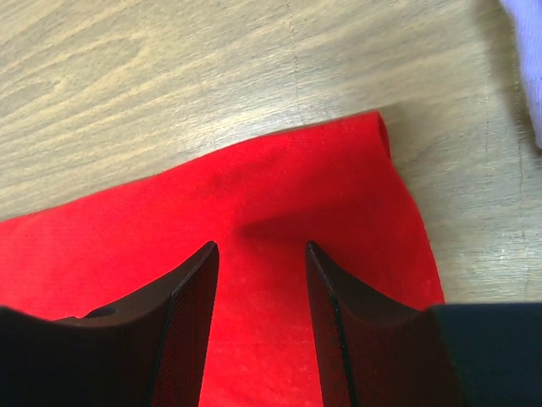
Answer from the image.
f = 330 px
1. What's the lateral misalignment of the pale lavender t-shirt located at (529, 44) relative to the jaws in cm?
right: 7.3
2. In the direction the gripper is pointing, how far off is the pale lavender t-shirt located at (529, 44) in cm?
0.5
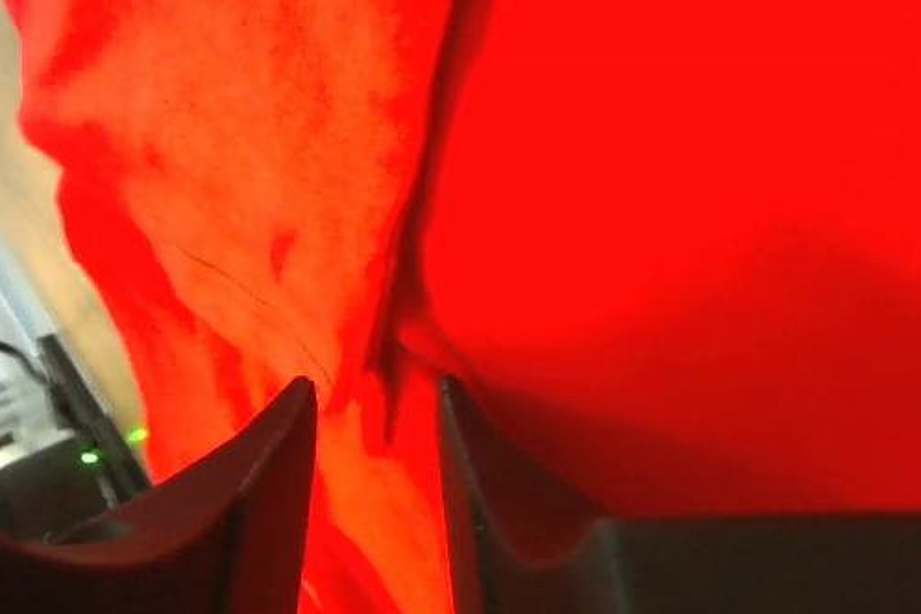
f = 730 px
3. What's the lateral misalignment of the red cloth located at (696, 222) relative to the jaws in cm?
right: 4.4
